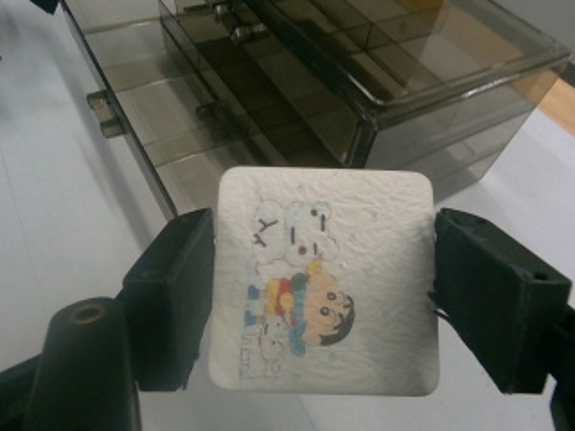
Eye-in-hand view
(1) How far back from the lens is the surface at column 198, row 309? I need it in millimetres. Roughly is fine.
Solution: 79mm
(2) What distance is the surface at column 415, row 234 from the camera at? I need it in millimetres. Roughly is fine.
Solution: 89mm
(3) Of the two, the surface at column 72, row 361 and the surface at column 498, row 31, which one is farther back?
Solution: the surface at column 498, row 31
